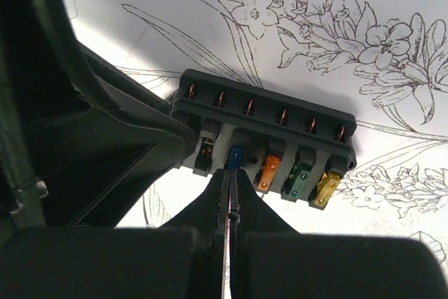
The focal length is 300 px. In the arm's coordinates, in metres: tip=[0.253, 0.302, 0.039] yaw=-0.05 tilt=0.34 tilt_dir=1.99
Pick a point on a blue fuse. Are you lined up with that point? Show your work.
Blue fuse: at (234, 156)
Where the gripper would land: (225, 162)
Gap right in the picture ≈ 0.006 m
Gap up in the picture ≈ 0.008 m
Picture right, in the arm's axes = (cos(yaw), sin(yaw)) = (cos(-0.05), sin(-0.05)) = (0.999, -0.050)
Picture up, in the arm's axes = (-sin(yaw), cos(yaw)) = (0.050, 0.999)
Move = gap right × picture right + gap up × picture up = 0.006 × (0.999, -0.050) + 0.008 × (0.050, 0.999) = (0.006, 0.008) m
New position = tip + move = (0.253, 0.302) + (0.006, 0.008) = (0.259, 0.310) m
Distance to move = √(0.006² + 0.008²) = 0.010 m
Lined up (within 0.02 m)? 0.010 < 0.02, so yes
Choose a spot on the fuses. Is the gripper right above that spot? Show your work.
Fuses: at (268, 172)
Where the gripper would land: (225, 162)
Gap right in the picture ≈ 0.023 m
Gap up in the picture ≈ 0.003 m
Picture right, in the arm's axes = (cos(yaw), sin(yaw)) = (cos(-0.05), sin(-0.05)) = (0.999, -0.050)
Picture up, in the arm's axes = (-sin(yaw), cos(yaw)) = (0.050, 0.999)
Move = gap right × picture right + gap up × picture up = 0.023 × (0.999, -0.050) + 0.003 × (0.050, 0.999) = (0.023, 0.002) m
New position = tip + move = (0.253, 0.302) + (0.023, 0.002) = (0.276, 0.304) m
Distance to move = √(0.023² + 0.002²) = 0.023 m
Lined up (within 0.02 m)? 0.023 ≥ 0.02, so no
